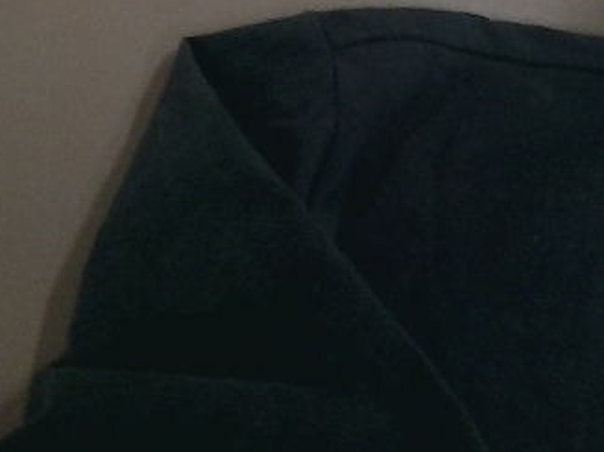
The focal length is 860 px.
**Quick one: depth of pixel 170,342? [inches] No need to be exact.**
8

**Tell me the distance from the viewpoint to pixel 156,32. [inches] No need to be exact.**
10

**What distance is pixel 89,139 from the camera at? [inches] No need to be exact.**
9

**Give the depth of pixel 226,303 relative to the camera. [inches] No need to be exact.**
9

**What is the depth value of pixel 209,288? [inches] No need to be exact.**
9

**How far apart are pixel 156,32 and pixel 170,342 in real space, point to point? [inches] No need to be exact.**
4

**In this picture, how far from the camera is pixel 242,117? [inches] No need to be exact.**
9

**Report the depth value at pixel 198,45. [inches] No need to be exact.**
10

